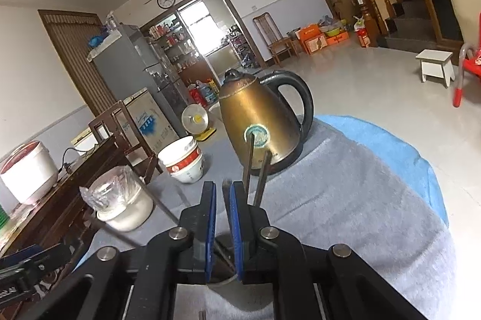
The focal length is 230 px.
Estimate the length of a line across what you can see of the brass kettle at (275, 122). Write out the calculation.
Actual size ≈ 20.1 cm
Edges: (222, 121), (311, 124)
Apparent size = sqrt((311 - 222)^2 + (124 - 121)^2) = 89 px
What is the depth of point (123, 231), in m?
0.570
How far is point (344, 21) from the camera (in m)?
3.632
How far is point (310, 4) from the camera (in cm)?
401.2
